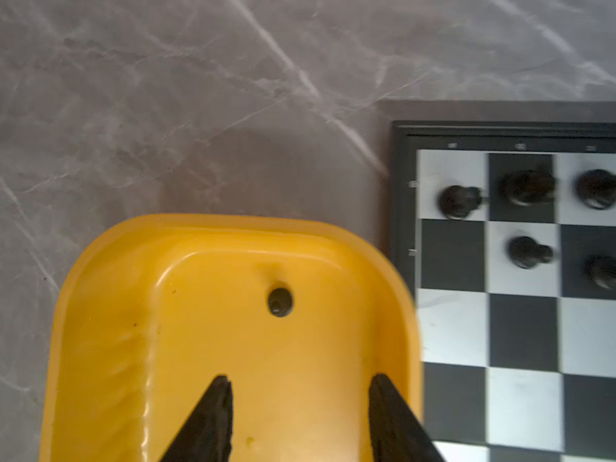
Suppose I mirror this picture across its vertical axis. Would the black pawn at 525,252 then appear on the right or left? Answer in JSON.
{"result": "left"}
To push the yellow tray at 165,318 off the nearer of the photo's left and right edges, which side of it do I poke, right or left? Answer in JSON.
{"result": "right"}
